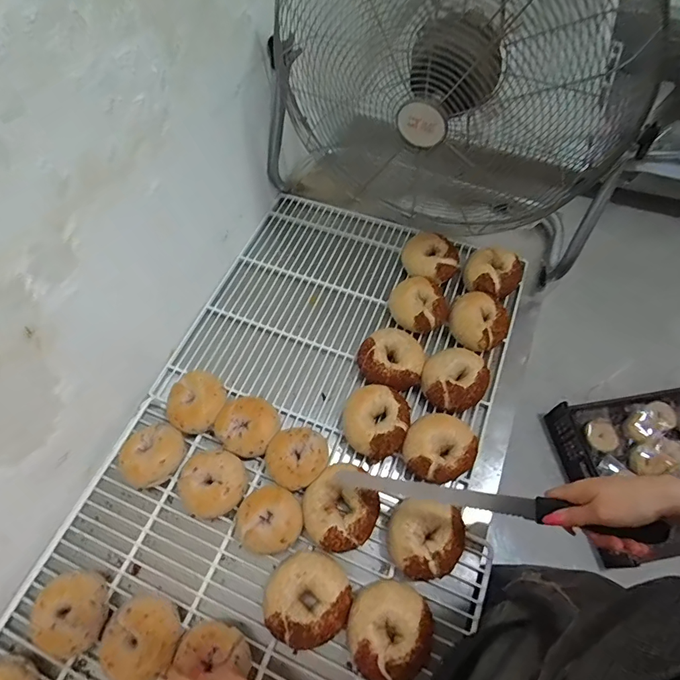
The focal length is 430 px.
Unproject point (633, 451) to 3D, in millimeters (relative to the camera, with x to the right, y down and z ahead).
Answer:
(864, 328, 1269)

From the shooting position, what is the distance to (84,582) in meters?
0.580

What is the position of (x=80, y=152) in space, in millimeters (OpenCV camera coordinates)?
(-285, -206, 472)

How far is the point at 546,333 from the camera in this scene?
1877 mm

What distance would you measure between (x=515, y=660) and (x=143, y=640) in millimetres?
442

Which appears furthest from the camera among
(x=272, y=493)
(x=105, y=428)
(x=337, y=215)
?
(x=337, y=215)

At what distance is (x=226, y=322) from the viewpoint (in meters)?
0.822

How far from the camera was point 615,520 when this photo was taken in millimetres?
408

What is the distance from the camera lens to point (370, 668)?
531mm

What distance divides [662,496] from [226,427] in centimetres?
54.8

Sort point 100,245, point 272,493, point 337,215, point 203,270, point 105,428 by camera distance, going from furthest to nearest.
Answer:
point 337,215 > point 203,270 > point 105,428 > point 272,493 > point 100,245

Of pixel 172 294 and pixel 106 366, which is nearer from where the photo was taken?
pixel 106 366

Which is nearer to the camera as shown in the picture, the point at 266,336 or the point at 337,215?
the point at 266,336

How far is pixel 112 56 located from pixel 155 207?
18.8 centimetres

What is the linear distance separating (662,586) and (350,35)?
68.0 cm

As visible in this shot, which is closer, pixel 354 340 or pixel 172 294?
pixel 172 294

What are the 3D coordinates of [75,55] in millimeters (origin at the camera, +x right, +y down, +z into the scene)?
(-264, -284, 428)

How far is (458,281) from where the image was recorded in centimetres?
82.4

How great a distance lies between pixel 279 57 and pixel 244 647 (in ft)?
2.855

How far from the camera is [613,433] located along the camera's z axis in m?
1.298

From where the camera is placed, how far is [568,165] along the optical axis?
2.176 ft

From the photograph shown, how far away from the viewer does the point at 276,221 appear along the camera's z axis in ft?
3.017

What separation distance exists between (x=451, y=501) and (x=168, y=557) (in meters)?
0.421
